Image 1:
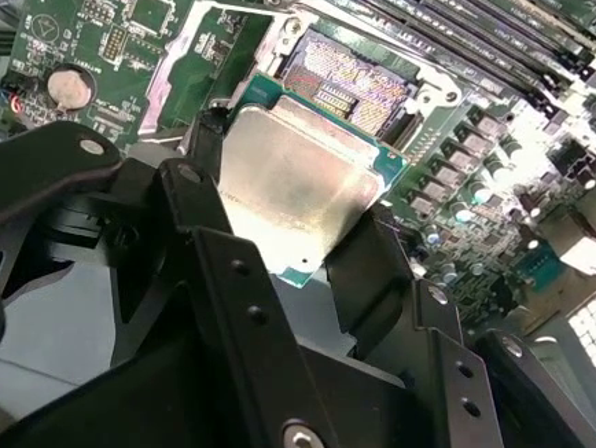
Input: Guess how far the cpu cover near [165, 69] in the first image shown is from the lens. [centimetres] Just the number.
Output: 24.4
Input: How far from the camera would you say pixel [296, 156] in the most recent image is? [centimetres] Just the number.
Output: 14.0
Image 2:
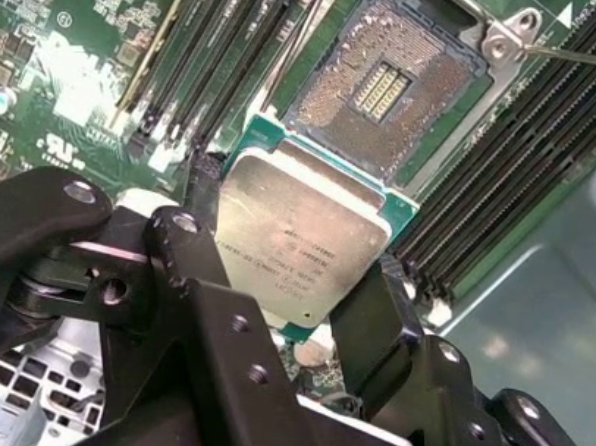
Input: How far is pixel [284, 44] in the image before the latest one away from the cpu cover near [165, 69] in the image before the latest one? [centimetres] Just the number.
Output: 5.6
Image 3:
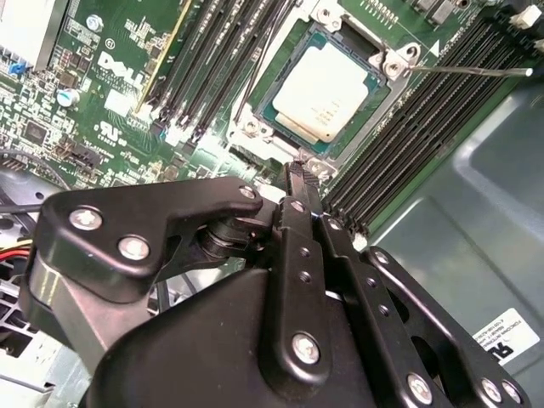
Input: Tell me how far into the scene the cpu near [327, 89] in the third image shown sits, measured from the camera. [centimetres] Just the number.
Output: 18.4
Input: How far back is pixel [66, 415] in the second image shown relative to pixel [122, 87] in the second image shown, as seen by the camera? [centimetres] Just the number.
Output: 5.2
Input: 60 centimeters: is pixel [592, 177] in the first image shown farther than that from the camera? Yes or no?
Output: No.
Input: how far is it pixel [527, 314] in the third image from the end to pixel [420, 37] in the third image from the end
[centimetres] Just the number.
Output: 16.9
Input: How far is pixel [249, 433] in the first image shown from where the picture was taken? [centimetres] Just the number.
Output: 6.4
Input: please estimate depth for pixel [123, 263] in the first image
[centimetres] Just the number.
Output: 10.9
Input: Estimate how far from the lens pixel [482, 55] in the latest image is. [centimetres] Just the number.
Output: 18.1
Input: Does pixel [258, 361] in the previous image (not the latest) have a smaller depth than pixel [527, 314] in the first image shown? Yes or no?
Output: Yes.
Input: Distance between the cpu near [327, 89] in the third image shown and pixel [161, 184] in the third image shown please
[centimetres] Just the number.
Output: 12.2
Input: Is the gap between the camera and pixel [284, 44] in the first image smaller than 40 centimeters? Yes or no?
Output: Yes.
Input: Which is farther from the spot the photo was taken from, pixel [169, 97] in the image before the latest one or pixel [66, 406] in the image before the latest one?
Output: pixel [66, 406] in the image before the latest one
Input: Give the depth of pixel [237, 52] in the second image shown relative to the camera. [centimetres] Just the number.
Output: 21.2
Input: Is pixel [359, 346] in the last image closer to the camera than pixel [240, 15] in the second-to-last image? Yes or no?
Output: Yes.
